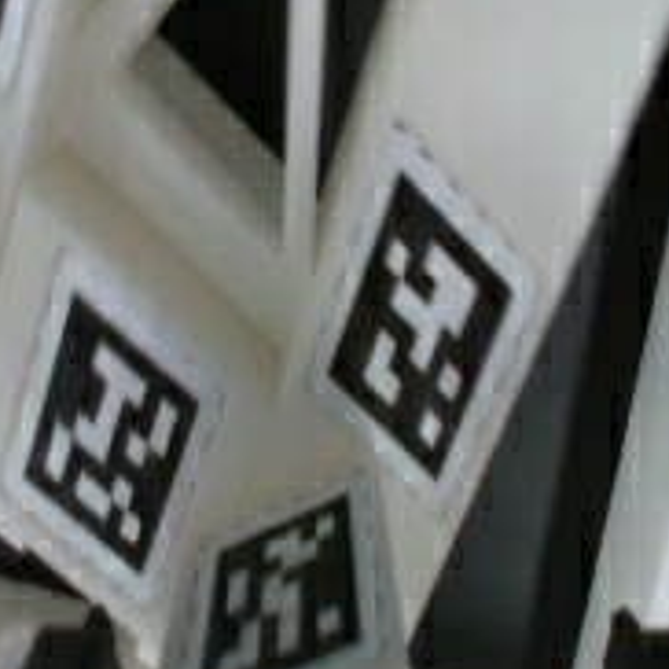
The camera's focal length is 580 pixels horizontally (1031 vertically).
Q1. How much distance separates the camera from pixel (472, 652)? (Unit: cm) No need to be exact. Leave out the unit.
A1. 21

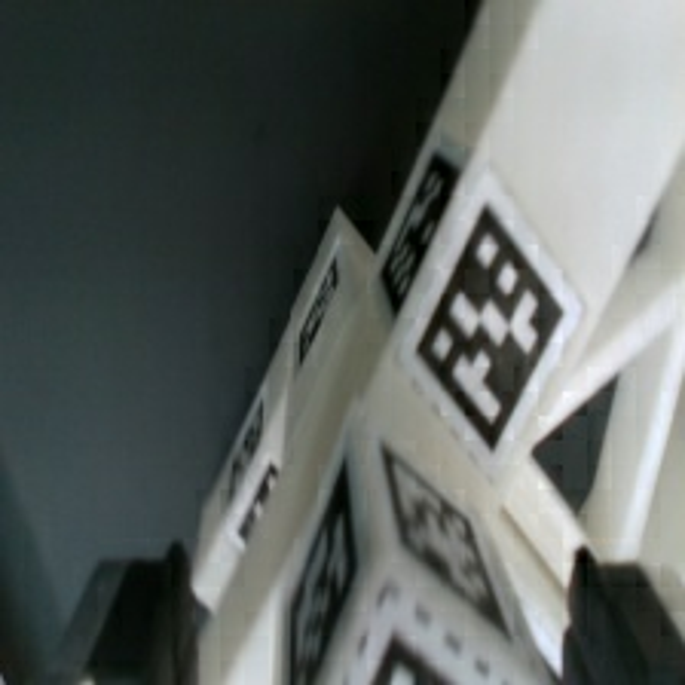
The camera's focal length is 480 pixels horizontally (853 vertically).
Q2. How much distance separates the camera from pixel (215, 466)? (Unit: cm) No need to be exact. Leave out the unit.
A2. 20

